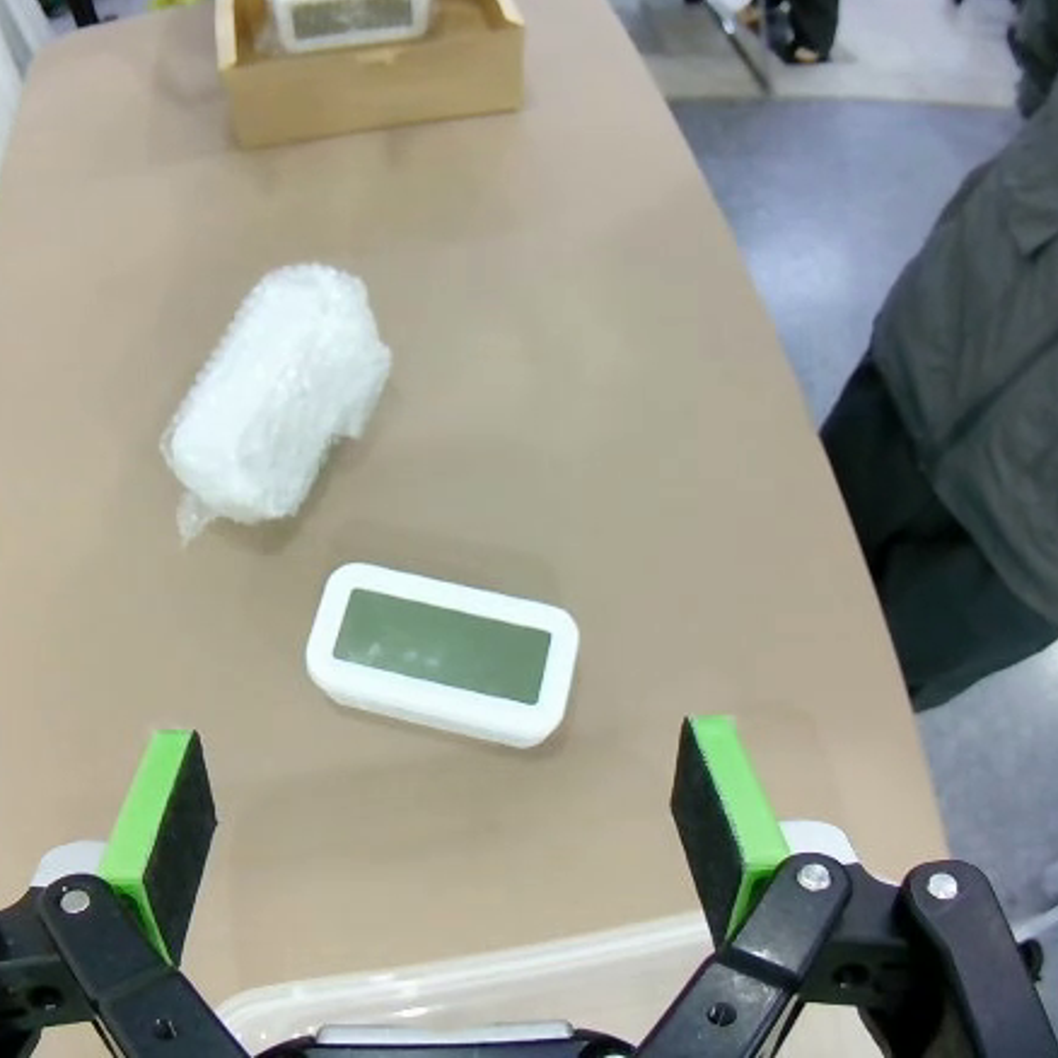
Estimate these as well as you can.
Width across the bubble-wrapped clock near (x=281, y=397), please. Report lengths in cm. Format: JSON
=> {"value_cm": 8.8}
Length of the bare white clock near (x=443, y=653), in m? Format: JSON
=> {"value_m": 0.136}
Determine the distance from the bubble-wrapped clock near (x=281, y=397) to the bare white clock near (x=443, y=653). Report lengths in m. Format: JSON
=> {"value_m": 0.166}
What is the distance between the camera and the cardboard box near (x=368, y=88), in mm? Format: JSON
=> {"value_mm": 653}
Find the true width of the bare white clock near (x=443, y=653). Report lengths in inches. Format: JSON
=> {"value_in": 2.9}
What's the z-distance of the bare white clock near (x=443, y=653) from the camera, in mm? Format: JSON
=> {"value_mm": 444}
